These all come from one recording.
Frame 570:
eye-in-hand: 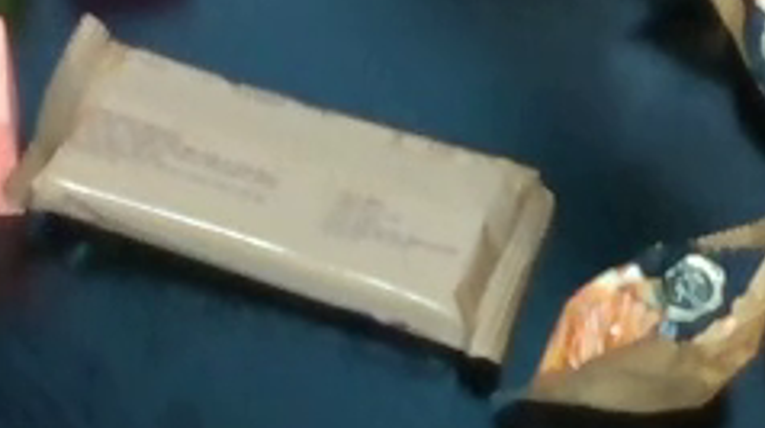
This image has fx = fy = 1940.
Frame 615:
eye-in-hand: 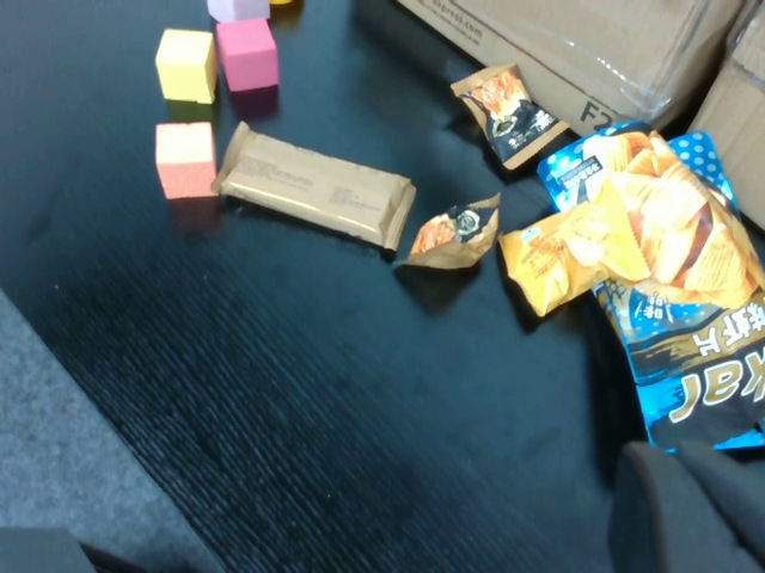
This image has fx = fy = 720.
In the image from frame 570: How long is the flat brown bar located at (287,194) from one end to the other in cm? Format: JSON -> {"value_cm": 13.4}
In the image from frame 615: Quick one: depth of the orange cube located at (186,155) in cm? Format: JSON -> {"value_cm": 48.4}
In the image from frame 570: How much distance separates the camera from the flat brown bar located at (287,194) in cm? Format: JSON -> {"value_cm": 49.8}
